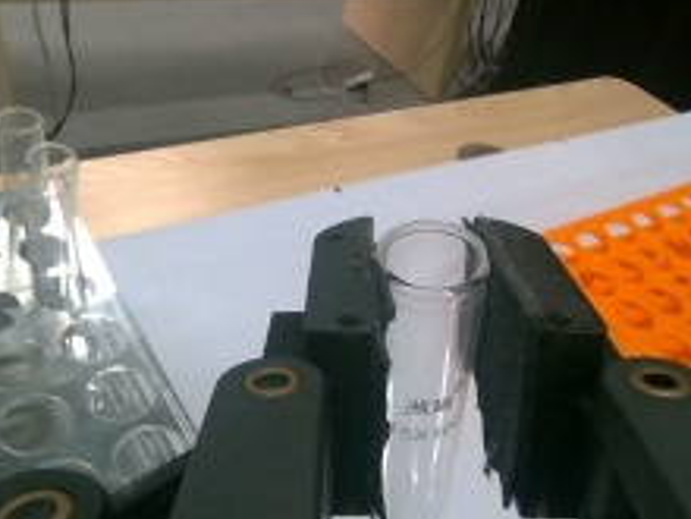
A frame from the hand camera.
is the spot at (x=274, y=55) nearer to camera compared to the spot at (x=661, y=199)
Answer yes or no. no
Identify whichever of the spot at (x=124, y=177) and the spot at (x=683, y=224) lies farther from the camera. the spot at (x=124, y=177)
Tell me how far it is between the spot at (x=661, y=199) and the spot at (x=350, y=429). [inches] approx. 13.7 inches
